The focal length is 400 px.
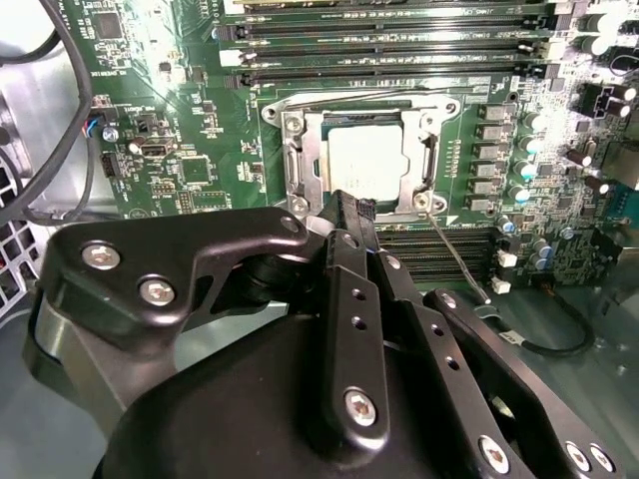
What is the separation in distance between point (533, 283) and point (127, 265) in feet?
0.853

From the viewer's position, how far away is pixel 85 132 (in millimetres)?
190

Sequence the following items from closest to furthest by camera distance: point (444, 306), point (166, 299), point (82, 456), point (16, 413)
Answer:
point (166, 299) → point (444, 306) → point (82, 456) → point (16, 413)

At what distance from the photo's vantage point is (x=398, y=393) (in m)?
0.079

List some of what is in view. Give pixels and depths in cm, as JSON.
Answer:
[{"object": "cpu cover", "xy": [303, 150], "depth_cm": 20.9}, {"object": "loose locking lever", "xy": [456, 256], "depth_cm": 24.4}]

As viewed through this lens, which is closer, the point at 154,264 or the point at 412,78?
the point at 154,264

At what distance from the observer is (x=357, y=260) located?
0.113m

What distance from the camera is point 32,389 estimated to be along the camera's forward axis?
205mm

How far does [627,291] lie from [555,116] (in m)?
0.103

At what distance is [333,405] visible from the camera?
0.203 ft

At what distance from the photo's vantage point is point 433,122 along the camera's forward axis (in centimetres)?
20.3

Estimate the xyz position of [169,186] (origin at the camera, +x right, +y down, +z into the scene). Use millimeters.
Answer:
(-86, -30, 227)

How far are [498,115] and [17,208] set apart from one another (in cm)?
22.6

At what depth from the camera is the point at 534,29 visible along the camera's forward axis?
18.1 centimetres

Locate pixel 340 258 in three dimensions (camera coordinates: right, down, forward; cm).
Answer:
(0.6, 0.6, 11.0)

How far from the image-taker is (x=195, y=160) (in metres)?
0.219

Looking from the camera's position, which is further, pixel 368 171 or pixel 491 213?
pixel 491 213

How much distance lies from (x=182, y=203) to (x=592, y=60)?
0.230 m
